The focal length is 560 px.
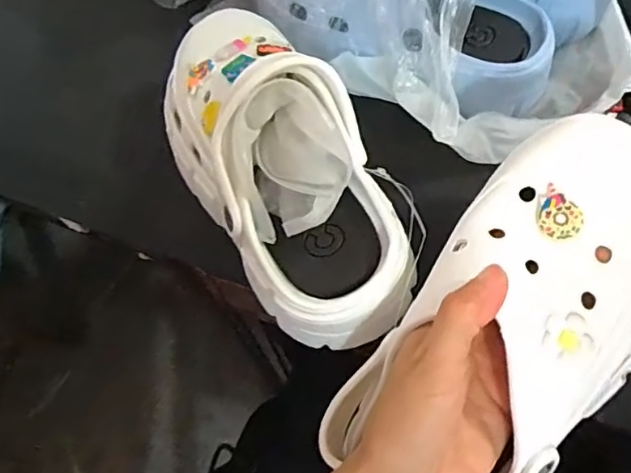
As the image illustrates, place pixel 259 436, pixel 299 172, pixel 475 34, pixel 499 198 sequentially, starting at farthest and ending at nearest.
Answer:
pixel 259 436
pixel 475 34
pixel 299 172
pixel 499 198

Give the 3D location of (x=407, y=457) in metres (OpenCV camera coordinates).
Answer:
(0.041, 0.094, 0.252)

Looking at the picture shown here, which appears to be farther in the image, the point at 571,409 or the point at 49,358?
the point at 49,358

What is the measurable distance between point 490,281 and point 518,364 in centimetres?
4.8

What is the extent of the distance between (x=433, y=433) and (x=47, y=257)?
1.020 metres

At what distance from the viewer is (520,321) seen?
0.884 feet

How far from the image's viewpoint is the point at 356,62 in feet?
1.311

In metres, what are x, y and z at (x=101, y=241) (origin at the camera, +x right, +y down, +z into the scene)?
(-0.423, 0.006, 1.147)

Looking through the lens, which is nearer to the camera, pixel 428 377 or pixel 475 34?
pixel 428 377

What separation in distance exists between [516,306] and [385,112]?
0.660 feet

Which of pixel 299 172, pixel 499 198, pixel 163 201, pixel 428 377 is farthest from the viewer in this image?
pixel 163 201

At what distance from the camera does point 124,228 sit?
1156 mm

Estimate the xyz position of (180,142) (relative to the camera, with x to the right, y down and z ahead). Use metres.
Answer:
(-0.090, -0.064, 0.377)

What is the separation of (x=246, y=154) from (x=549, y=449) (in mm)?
214

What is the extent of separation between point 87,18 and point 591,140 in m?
0.875

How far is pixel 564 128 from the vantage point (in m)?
0.282

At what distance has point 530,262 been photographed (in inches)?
10.95

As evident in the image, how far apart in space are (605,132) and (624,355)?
0.359ft

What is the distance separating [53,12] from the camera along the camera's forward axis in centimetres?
85.8

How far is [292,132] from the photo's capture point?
0.327 m

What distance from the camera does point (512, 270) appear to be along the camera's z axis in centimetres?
27.9

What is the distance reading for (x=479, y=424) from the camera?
276 millimetres

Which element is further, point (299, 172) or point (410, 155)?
point (410, 155)
